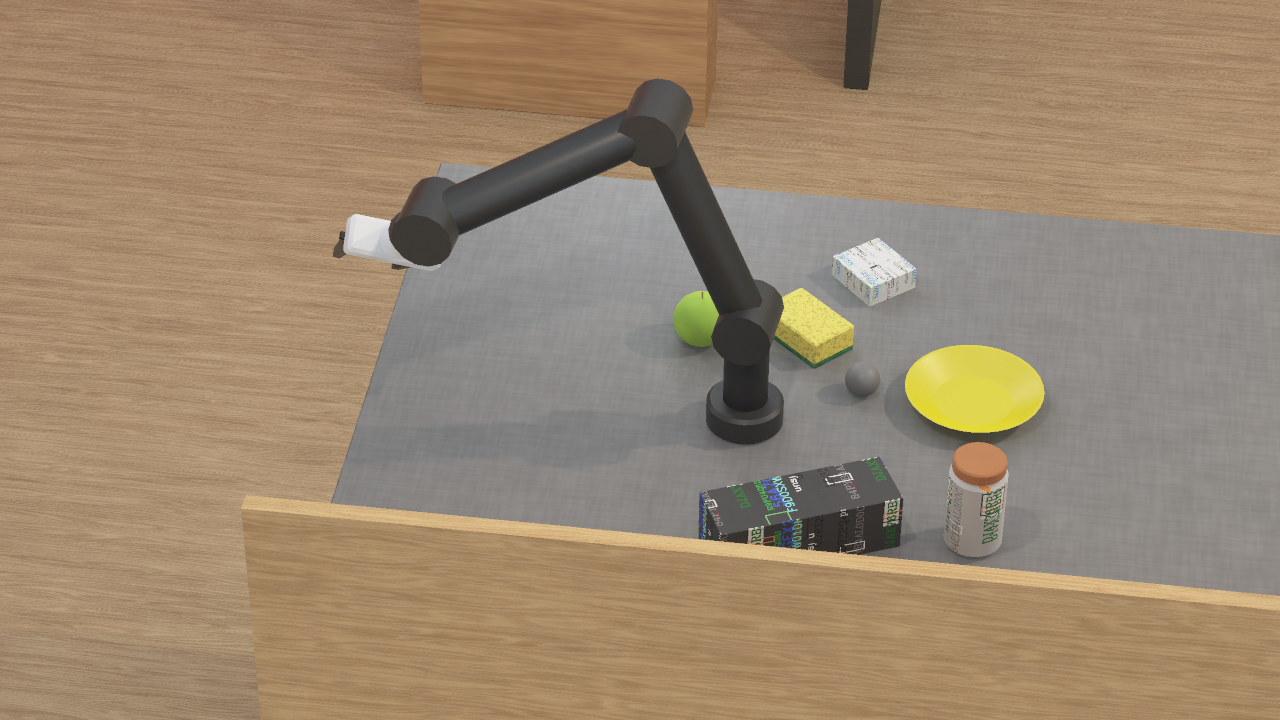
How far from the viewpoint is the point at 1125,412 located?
3.641m

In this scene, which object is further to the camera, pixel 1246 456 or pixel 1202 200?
pixel 1202 200

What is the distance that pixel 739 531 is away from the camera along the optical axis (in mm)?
3377

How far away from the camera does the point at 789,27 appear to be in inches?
229.03

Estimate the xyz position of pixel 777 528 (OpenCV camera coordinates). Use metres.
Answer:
(0.144, 0.176, 3.391)

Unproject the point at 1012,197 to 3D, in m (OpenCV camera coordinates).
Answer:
(0.622, -0.272, 5.415)

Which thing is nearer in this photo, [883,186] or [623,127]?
[623,127]

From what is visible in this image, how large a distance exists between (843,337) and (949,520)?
1.134ft

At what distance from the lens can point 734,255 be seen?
3.473m

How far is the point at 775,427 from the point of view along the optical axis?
3593mm

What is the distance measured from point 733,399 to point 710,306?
0.159 m

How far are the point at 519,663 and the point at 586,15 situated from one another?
2.418 meters

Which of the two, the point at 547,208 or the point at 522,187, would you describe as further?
the point at 547,208

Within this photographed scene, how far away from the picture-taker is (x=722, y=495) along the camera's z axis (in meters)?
3.421

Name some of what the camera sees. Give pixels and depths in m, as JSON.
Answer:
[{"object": "ball", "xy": [862, 379], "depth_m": 3.633}, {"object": "jar", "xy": [976, 500], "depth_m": 3.392}]

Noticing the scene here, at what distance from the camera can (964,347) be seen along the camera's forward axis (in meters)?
3.696

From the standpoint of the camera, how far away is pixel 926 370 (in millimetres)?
3673

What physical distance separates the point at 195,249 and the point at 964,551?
2.167 metres
